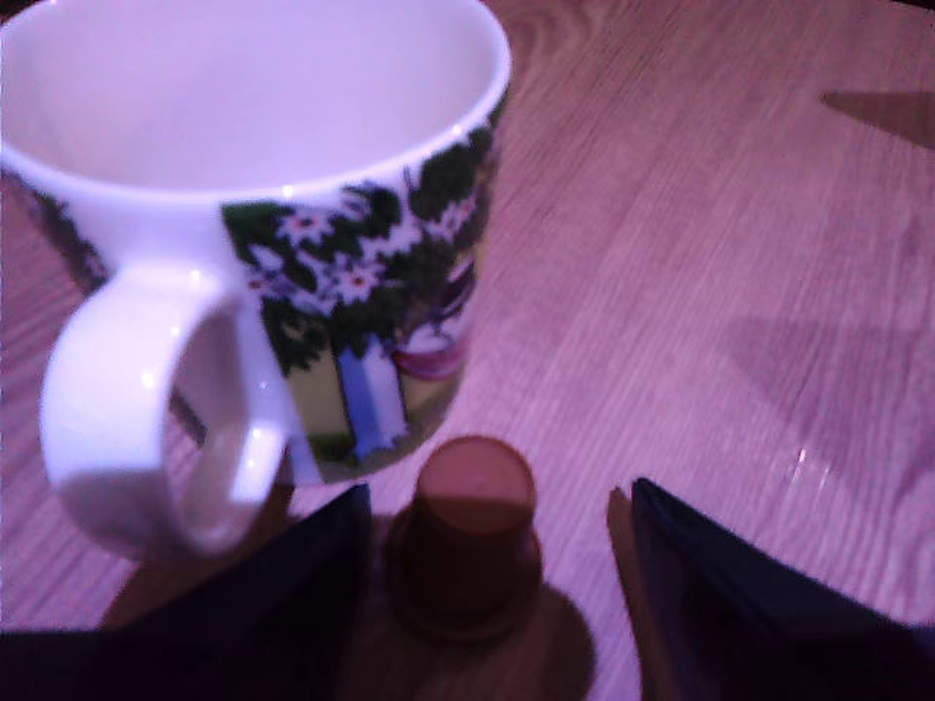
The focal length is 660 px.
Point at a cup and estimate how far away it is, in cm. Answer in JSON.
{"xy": [257, 175], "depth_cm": 15.2}
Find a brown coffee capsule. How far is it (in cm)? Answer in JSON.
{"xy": [462, 548], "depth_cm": 10.3}
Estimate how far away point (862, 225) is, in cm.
20.5
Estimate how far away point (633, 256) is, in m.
0.193
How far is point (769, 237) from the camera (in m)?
0.200
